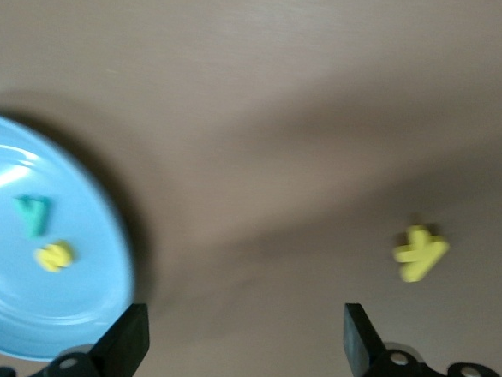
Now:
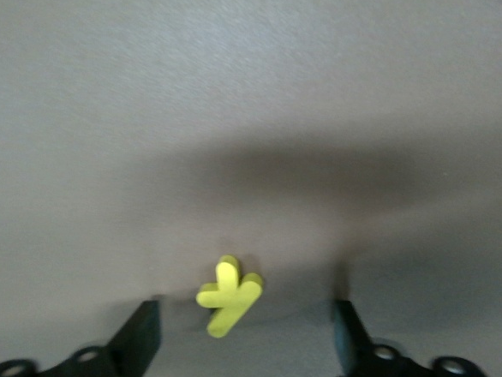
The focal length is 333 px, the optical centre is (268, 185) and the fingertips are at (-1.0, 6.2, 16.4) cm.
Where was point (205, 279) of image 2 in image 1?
[397, 243]
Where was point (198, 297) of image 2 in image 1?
[393, 256]
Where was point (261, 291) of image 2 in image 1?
[448, 247]
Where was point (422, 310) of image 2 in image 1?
out of view
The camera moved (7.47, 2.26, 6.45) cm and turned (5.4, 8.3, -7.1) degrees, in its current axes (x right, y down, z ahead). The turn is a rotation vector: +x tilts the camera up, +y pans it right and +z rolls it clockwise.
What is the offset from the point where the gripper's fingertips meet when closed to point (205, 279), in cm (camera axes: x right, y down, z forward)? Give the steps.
Same point in image 1: (397, 243)
Lens distortion: small
Without the rotation = (397, 243) rotated by (-5.4, -8.3, 7.1) degrees = (337, 285)
Disparity in x = 337 - 205 = 132 px
Pixels from centre = 337 - 268 = 69 px
Depth = (focal length * move right - pixels from centre * move ahead) / disparity = (333 * 7.47 - 69 * 6.45) / 132 = (2487.51 - 445.05) / 132 = 2042.46 / 132 = 15.5 cm
Right of the camera = (x - centre x) * depth / focal length = (205 - 268) * 15.5 / 333 = -2.9 cm
Down from the camera = (y - centre y) * depth / focal length = (279 - 185) * 15.5 / 333 = 4.4 cm
From the fingertips = (right, down, depth) - fingertips = (-2.9, 4.4, 15.5) - (-1.0, 6.2, 16.4) = (-1.9, -1.8, -0.9) cm
Is that point where the fingertips would close? no
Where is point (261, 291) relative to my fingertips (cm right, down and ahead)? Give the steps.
Same point in image 1: (448, 247)
Lens distortion: small
Without the rotation = (448, 247) rotated by (-5.4, -8.3, 7.1) degrees = (383, 293)
Disparity in x = 383 - 261 = 122 px
Pixels from centre = 383 - 268 = 115 px
Depth = (focal length * move right - pixels from centre * move ahead) / disparity = (333 * 7.47 - 115 * 6.45) / 122 = (2487.51 - 741.75) / 122 = 1745.76 / 122 = 14.3 cm
Right of the camera = (x - centre x) * depth / focal length = (261 - 268) * 14.3 / 333 = -0.3 cm
Down from the camera = (y - centre y) * depth / focal length = (291 - 185) * 14.3 / 333 = 4.6 cm
From the fingertips = (right, down, depth) - fingertips = (-0.3, 4.6, 14.3) - (-1.0, 6.2, 16.4) = (0.7, -1.6, -2.1) cm
Is that point where the fingertips would close? no
